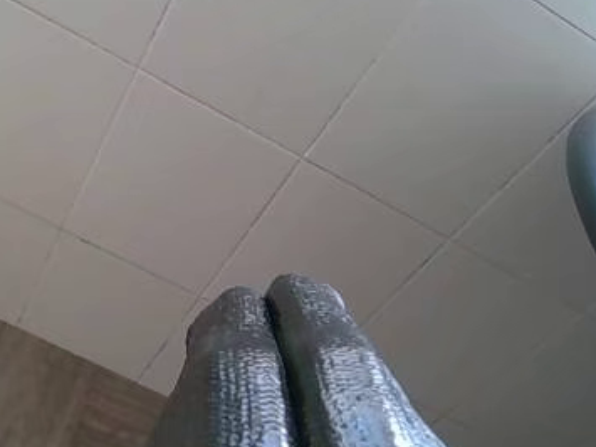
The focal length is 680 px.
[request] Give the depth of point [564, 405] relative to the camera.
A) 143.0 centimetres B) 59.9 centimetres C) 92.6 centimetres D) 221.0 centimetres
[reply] C
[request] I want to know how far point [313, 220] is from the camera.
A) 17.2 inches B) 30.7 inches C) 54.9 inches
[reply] B
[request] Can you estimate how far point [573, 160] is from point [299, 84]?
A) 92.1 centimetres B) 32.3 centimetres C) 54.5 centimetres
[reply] B
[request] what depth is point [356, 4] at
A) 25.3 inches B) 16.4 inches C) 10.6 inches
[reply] A
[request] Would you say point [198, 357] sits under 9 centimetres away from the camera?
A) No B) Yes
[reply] B
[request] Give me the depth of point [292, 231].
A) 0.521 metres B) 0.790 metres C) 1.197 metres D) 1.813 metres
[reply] B
